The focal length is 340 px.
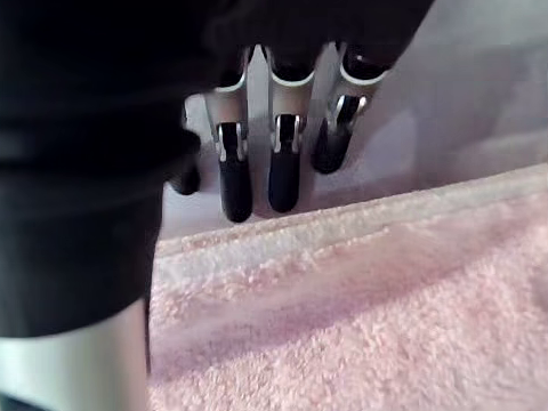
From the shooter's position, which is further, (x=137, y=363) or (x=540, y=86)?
(x=540, y=86)

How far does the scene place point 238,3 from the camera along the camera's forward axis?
62mm

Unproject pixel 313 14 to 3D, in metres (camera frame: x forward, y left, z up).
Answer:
(0.076, -0.008, 0.041)

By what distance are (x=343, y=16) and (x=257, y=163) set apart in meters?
0.072

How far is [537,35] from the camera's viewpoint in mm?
143

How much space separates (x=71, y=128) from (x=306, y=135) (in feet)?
0.360

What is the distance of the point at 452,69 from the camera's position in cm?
14.4

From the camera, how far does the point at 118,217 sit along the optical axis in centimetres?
5.6

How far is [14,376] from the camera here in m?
0.056

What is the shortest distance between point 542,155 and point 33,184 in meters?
0.183

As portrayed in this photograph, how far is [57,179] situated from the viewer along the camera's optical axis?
0.156ft

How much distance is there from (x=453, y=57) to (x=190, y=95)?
12.2 cm

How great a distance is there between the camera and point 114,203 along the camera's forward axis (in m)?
0.054

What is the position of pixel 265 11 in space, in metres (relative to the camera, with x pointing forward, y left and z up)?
(0.069, 0.002, 0.038)

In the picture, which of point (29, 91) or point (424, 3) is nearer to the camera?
point (29, 91)

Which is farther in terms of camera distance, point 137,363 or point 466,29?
point 466,29

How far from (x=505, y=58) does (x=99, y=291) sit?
0.165 meters

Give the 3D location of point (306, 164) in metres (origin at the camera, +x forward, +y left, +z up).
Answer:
(0.146, -0.013, 0.017)

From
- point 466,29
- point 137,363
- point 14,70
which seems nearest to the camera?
point 14,70

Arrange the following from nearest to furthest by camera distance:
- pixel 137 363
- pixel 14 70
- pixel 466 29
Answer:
pixel 14 70
pixel 137 363
pixel 466 29

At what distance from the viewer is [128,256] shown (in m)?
0.060

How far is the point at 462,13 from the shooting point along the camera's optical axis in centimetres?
13.8
